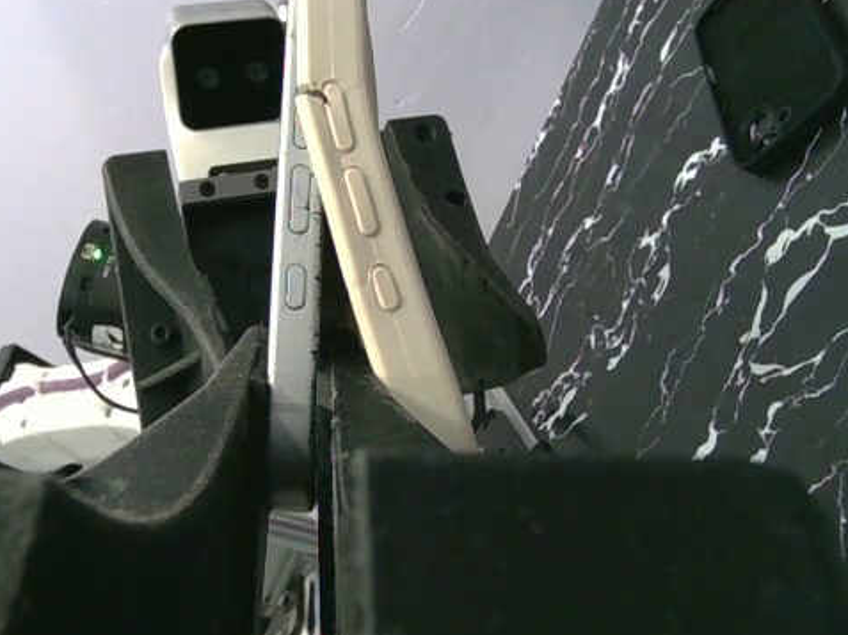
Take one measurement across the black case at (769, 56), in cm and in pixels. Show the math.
Physical size ~ 8.4 cm
Edges: (710, 90), (835, 19)
Size in pixels = sqrt((835 - 710)**2 + (90 - 19)**2) = 144 px
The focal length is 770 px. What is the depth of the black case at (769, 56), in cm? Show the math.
Distance from the camera = focal length * physical size / size in pixels = 770 * 8.4 / 144 = 44.9 cm
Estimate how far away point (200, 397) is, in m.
0.11
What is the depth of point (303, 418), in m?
0.12
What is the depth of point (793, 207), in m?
0.39
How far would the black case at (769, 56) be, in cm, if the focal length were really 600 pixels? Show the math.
Distance from the camera = focal length * physical size / size in pixels = 600 * 8.4 / 144 = 35.0 cm
